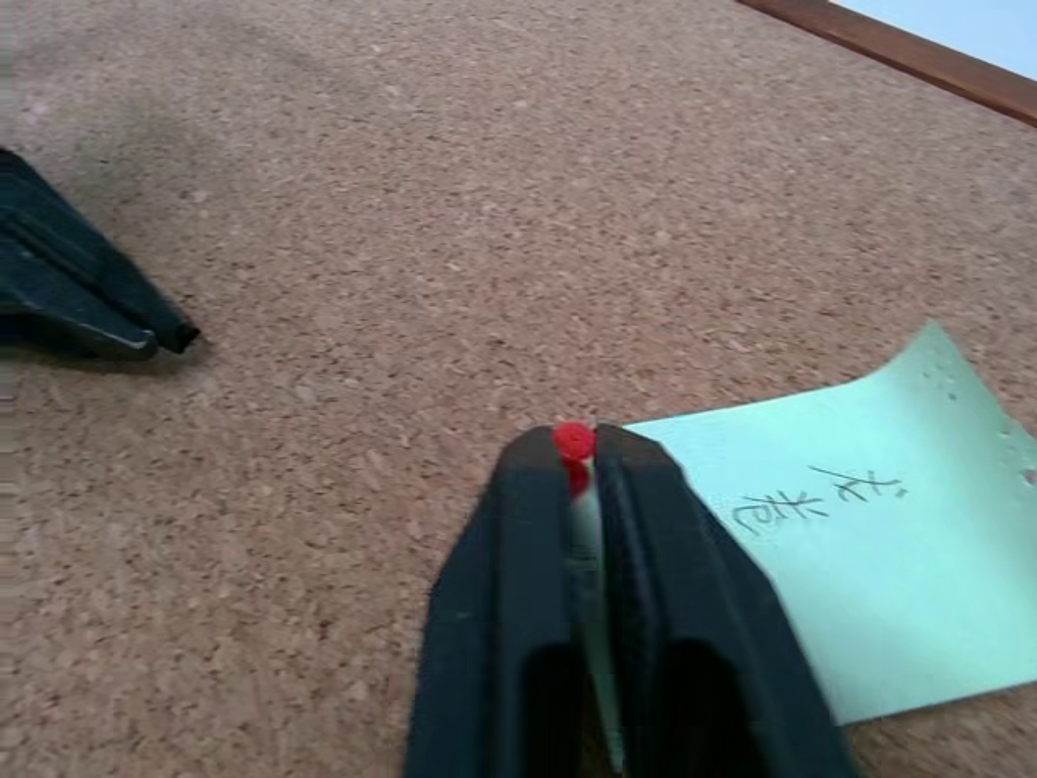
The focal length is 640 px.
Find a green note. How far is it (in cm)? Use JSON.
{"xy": [859, 566], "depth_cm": 9.7}
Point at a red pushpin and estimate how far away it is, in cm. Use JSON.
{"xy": [569, 443], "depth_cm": 9.4}
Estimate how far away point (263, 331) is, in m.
0.125
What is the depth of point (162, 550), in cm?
9.9
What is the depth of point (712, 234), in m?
0.141
